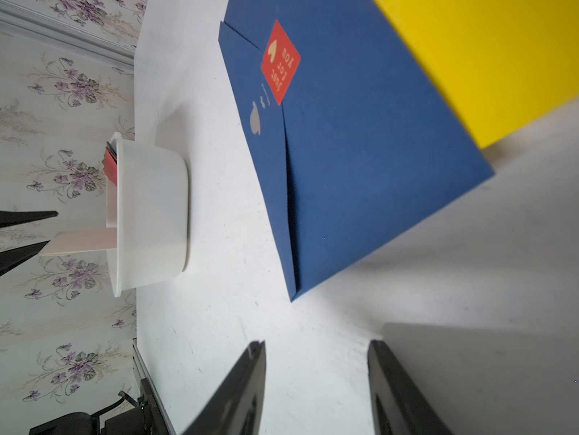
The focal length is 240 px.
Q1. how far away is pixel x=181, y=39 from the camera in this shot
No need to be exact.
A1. 32 cm

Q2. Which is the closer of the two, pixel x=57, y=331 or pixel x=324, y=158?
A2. Pixel x=324, y=158

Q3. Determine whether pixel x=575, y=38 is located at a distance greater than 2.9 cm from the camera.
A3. Yes

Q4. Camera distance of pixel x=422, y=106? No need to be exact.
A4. 7 cm

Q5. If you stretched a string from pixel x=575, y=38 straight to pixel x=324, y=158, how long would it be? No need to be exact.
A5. 8 cm

